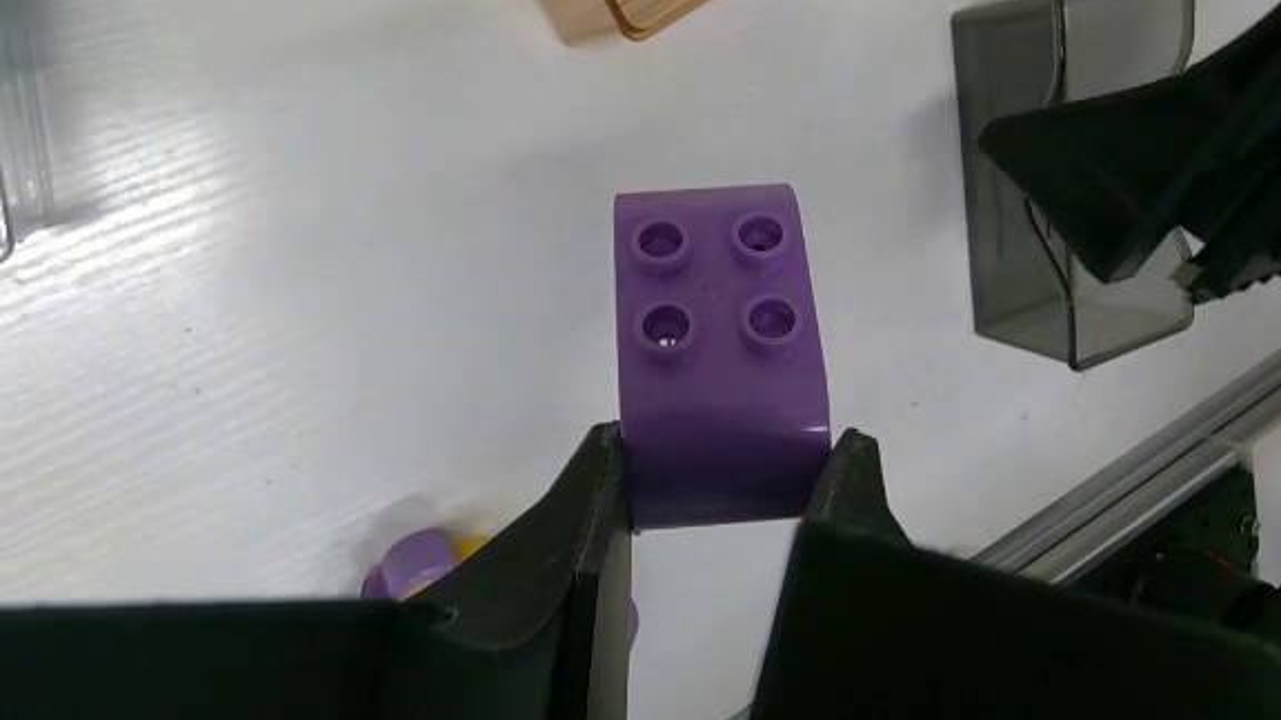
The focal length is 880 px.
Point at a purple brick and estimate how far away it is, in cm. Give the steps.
Position in the image: (717, 327)
Opposite edges: (619, 365), (821, 346)
Size in pixels = √((821 − 619)² + (365 − 346)²) = 203 px
Physical size ≈ 3.1 cm
Distance = focal length × physical size ÷ size in pixels = 880 × 3.1 ÷ 203 = 13.4 cm
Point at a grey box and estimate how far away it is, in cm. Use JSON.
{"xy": [1068, 16], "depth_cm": 33.4}
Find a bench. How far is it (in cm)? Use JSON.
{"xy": [290, 261], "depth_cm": 28.5}
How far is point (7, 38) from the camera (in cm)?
24.2
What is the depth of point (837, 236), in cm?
38.2
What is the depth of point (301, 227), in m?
0.285
